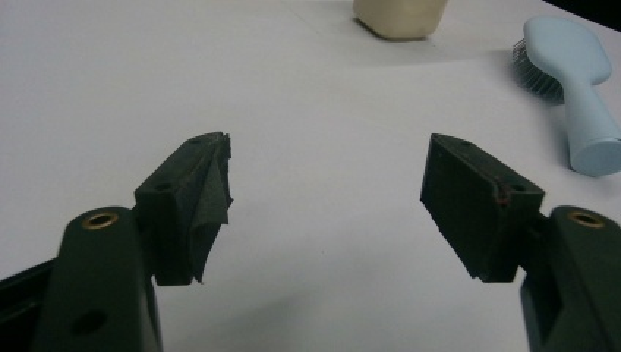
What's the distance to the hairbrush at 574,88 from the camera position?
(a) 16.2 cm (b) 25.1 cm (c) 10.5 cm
b
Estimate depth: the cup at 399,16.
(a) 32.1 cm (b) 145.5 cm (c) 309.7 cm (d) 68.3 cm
a
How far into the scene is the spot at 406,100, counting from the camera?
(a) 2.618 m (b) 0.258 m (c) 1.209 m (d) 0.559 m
b
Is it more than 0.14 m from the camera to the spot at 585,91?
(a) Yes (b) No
a
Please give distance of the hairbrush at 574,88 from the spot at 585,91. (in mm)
7 mm
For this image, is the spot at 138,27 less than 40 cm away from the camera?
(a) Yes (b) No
a
